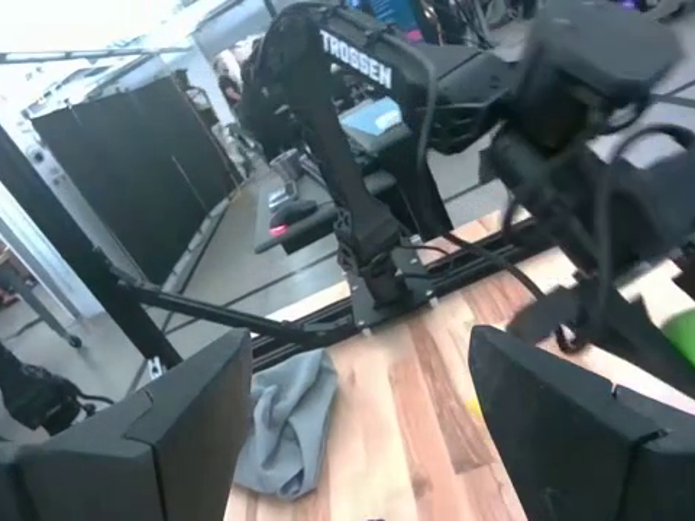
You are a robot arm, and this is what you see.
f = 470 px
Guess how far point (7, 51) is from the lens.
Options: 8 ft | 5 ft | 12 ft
12 ft
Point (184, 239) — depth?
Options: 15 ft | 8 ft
15 ft
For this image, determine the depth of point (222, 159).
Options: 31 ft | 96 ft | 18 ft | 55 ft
18 ft
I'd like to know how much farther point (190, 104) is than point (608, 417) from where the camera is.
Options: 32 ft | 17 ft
17 ft
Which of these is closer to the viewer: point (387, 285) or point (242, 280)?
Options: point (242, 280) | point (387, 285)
point (387, 285)
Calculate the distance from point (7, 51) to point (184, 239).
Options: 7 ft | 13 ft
7 ft
